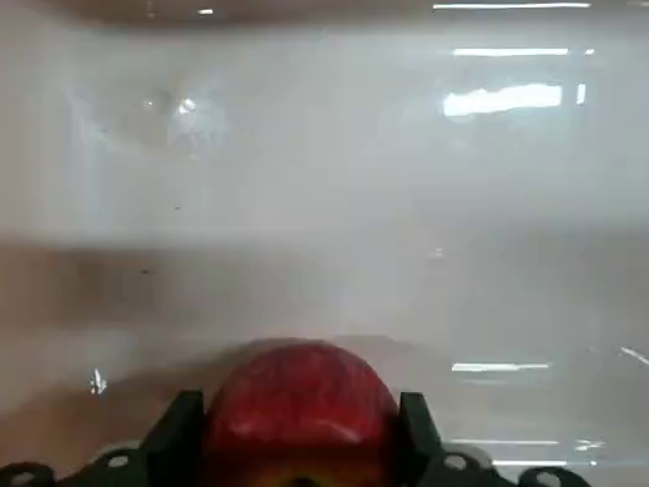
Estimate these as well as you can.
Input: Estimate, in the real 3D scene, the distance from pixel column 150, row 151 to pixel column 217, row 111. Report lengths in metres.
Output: 0.029 meters
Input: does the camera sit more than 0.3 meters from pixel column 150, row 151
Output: No
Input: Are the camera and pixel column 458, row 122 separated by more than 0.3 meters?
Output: No
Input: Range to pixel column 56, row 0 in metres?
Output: 0.175 meters
